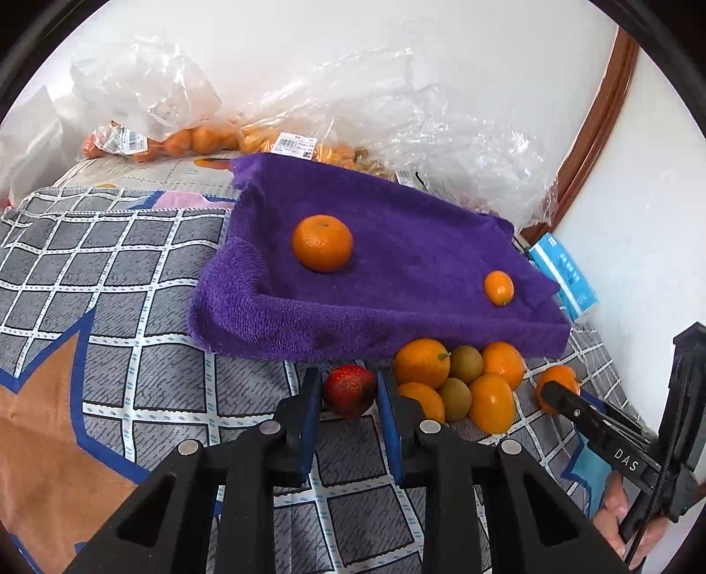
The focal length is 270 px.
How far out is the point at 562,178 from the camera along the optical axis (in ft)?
1.560

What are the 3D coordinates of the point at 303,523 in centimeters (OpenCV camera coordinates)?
(-1.8, 8.7, 8.2)

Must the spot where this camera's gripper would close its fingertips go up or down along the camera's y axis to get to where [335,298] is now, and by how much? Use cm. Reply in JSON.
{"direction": "up", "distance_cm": 4.0}

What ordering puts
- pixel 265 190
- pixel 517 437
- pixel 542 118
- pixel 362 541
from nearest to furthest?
pixel 362 541
pixel 517 437
pixel 265 190
pixel 542 118

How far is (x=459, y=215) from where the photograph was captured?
0.330 meters

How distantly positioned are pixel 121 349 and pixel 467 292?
0.271m

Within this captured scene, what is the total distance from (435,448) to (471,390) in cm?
9.3

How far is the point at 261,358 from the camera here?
5.10 inches

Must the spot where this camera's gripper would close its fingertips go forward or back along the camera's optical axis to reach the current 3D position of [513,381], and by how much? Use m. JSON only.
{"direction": "forward", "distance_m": 0.027}

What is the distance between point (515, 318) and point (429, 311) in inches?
4.60

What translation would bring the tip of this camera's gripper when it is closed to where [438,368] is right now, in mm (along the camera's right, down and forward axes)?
(47, -3, 3)

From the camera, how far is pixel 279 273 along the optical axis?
0.169 metres

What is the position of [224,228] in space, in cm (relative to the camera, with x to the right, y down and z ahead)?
(-9.3, -6.0, 18.4)

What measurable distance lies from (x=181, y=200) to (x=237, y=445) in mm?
216

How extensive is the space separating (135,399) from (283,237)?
14.9 centimetres

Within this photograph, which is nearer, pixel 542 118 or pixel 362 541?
pixel 362 541

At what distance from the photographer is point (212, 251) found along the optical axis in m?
0.162

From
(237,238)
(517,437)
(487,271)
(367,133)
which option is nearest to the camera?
(237,238)

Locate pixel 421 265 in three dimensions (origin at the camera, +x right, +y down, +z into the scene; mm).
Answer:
(68, -39, 246)

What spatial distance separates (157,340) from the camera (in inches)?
4.32

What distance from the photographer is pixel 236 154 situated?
29.9 centimetres

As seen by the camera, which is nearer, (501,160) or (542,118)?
(501,160)

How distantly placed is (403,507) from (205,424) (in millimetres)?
97

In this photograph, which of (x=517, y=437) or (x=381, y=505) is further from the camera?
(x=517, y=437)

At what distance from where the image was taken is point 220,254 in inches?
4.46

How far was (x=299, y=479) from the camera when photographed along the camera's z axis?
0.211 ft

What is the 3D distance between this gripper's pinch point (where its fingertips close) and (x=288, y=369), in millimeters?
30
